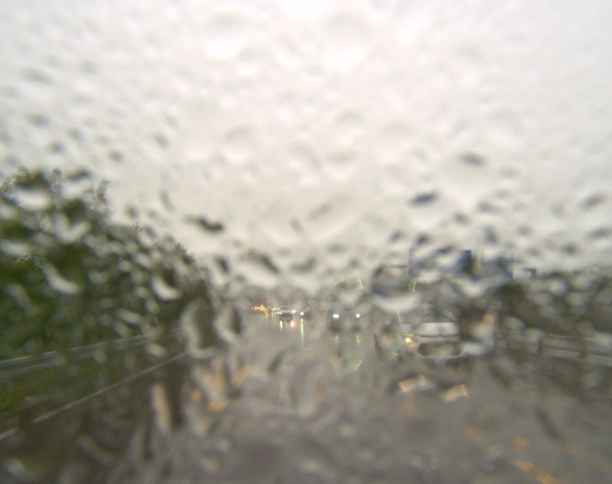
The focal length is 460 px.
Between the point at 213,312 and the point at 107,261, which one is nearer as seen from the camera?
the point at 107,261

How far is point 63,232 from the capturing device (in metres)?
23.1

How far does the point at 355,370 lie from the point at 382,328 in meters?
2.21

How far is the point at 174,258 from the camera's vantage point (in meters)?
31.5

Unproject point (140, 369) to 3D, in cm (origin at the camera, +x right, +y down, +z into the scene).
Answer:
(-493, 374, 1302)

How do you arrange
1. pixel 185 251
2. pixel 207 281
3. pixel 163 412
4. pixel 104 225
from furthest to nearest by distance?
pixel 207 281, pixel 185 251, pixel 104 225, pixel 163 412

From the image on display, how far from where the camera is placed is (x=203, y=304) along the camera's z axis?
1895 inches

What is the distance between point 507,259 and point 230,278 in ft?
139

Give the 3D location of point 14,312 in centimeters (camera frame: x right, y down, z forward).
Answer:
(-924, 223, 1407)

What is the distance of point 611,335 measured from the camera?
62.9ft

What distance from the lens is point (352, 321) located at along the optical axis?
1217 inches

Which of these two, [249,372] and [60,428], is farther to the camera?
[249,372]

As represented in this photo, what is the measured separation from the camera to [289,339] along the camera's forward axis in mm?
23142

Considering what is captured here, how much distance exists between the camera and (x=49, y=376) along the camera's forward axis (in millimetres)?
8563

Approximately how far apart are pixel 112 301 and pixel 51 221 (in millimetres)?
4876

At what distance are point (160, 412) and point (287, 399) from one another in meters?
2.28

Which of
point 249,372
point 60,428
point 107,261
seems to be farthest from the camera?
point 107,261

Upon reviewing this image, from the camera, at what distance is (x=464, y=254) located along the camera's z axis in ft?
227

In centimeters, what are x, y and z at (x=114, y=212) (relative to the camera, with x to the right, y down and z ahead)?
(-888, -128, 2137)

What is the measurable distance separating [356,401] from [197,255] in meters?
34.3

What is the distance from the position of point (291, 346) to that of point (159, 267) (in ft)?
49.6

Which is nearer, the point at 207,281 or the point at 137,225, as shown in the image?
the point at 137,225

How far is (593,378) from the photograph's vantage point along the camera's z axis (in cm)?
825
